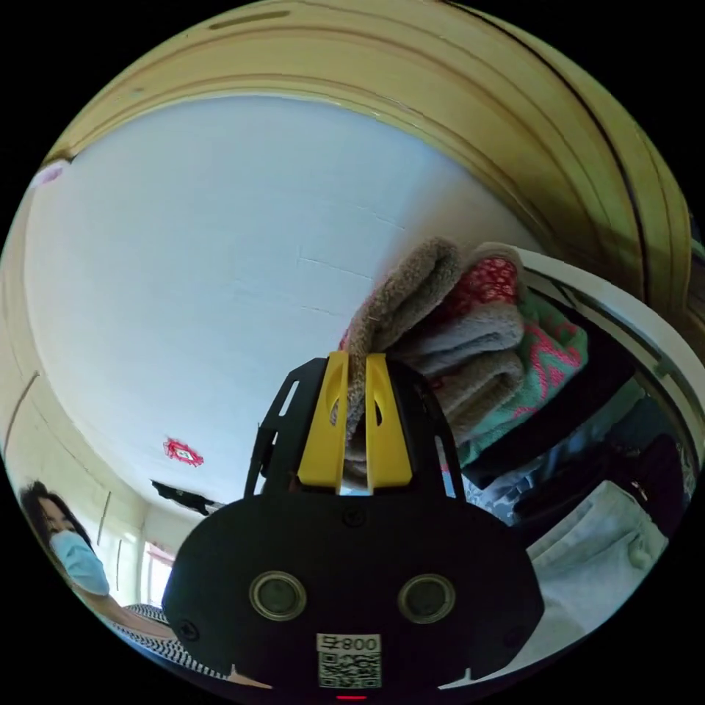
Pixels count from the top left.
[INFO] the spot at pixel (534, 388) camera range: 0.165 m
[INFO] spatial distance the spot at pixel (534, 388) to the spot at pixel (526, 371): 0.021 m
[INFO] the spot at pixel (526, 375) depth from viewpoint: 0.170 m
[INFO] distance from camera to the spot at pixel (526, 371): 0.170 m
